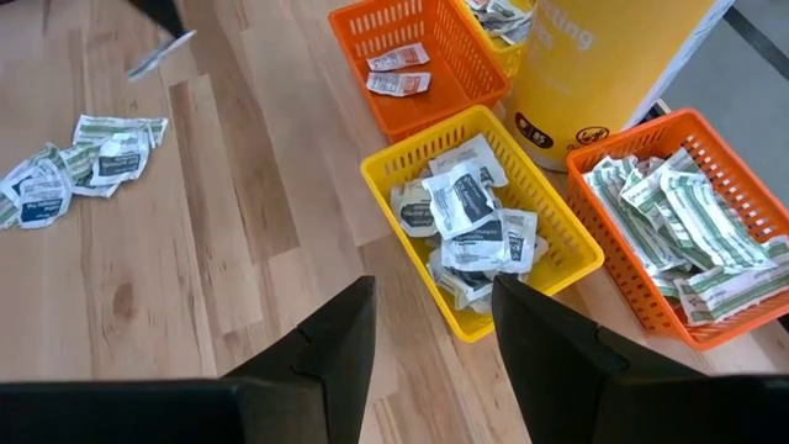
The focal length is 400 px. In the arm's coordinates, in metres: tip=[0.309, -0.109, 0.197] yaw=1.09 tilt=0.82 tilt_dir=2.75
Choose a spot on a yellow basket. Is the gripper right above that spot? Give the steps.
Yellow basket: pixel (392, 167)
Going straight down, the gripper lands at: (441, 369)
Offset right in the image: about -0.033 m
Offset up in the image: about 0.149 m
Image right, in the arm's axes = (cos(yaw), sin(yaw)) = (cos(1.09), sin(1.09)) = (0.462, 0.887)
Image up, in the arm's axes = (-sin(yaw), cos(yaw)) = (-0.887, 0.462)
Move = offset right * image right + offset up * image up = -0.033 * (0.462, 0.887) + 0.149 * (-0.887, 0.462) = (-0.147, 0.040) m
Target = tip + move = (0.309, -0.109) + (-0.147, 0.040) = (0.162, -0.069) m
Length of the move = sqrt((-0.147)^2 + 0.040^2) = 0.152 m
Lined up (within 0.02 m)? 0.152 >= 0.02, so no
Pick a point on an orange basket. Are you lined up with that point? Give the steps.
Orange basket: pixel (379, 25)
Going straight down, the gripper lands at: (441, 369)
Offset right in the image: about -0.047 m
Offset up in the image: about 0.317 m
Image right, in the arm's axes = (cos(yaw), sin(yaw)) = (cos(1.09), sin(1.09)) = (0.462, 0.887)
Image up, in the arm's axes = (-sin(yaw), cos(yaw)) = (-0.887, 0.462)
Move = offset right * image right + offset up * image up = -0.047 * (0.462, 0.887) + 0.317 * (-0.887, 0.462) = (-0.303, 0.105) m
Target = tip + move = (0.309, -0.109) + (-0.303, 0.105) = (0.006, -0.004) m
Length of the move = sqrt((-0.303)^2 + 0.105^2) = 0.321 m
Lined up (within 0.02 m)? 0.321 >= 0.02, so no
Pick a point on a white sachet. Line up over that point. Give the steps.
White sachet: pixel (461, 202)
Going straight down, the gripper lands at: (441, 369)
Offset right in the image: about 0.020 m
Offset up in the image: about 0.113 m
Image right, in the arm's axes = (cos(yaw), sin(yaw)) = (cos(1.09), sin(1.09)) = (0.462, 0.887)
Image up, in the arm's axes = (-sin(yaw), cos(yaw)) = (-0.887, 0.462)
Move = offset right * image right + offset up * image up = 0.020 * (0.462, 0.887) + 0.113 * (-0.887, 0.462) = (-0.091, 0.070) m
Target = tip + move = (0.309, -0.109) + (-0.091, 0.070) = (0.218, -0.039) m
Length of the move = sqrt((-0.091)^2 + 0.070^2) = 0.115 m
Already lined up (within 0.02 m)? 0.115 >= 0.02, so no
